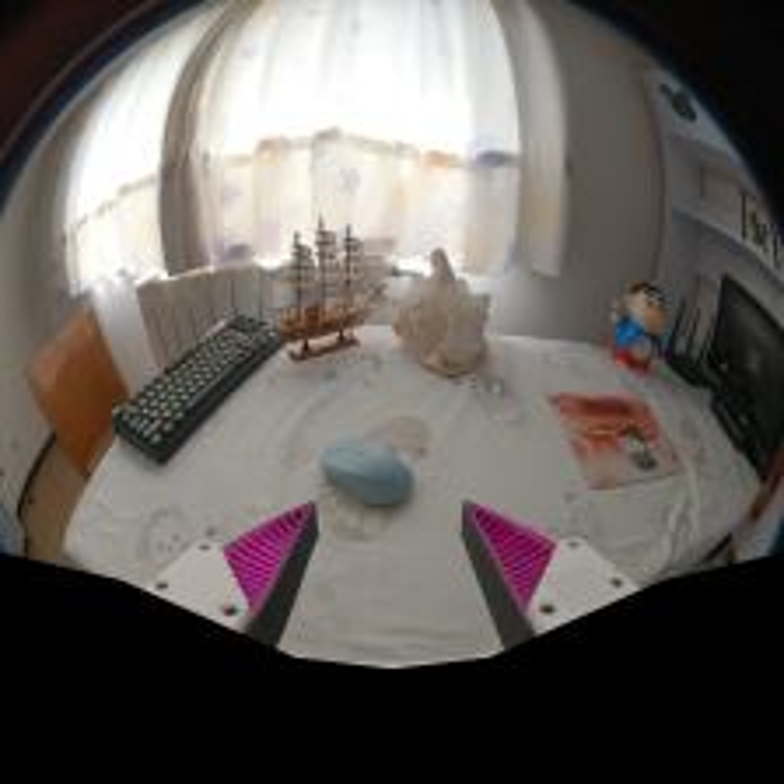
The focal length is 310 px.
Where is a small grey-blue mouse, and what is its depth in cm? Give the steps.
Location: (372, 470)
Opposite edges: (323, 470), (407, 470)
Size in the image = 407 − 323 = 84 px
Actual size ≈ 8.5 cm
Distance from the camera = focal length × actual size / size in the image = 310 × 8.5 / 84 = 31.4 cm
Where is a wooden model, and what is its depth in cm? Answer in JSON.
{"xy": [323, 306], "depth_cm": 49.1}
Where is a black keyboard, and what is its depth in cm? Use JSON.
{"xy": [169, 411], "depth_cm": 31.9}
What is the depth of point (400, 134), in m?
0.561
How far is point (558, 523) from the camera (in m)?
0.275
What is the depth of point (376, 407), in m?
0.419
